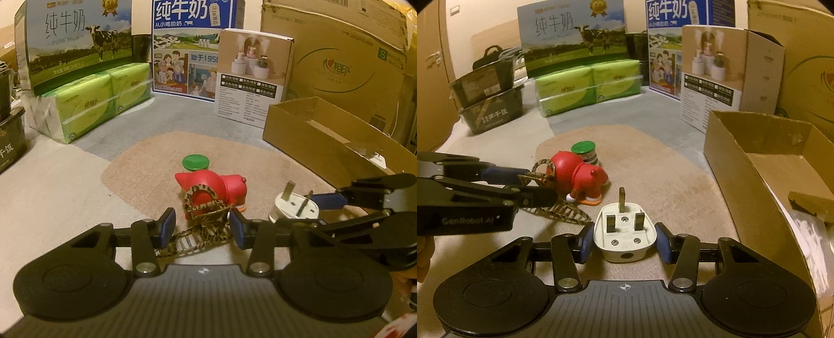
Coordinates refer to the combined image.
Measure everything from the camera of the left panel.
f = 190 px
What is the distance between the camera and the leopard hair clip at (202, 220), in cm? 14.5 cm from the camera.
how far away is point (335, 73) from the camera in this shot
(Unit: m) Looks like 0.340 m.
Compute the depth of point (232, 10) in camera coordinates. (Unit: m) Approximately 0.320 m.
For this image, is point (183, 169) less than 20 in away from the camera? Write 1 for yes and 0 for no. 1
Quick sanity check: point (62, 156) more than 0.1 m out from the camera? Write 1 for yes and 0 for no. 1
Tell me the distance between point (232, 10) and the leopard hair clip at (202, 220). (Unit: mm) About 421 mm apart.
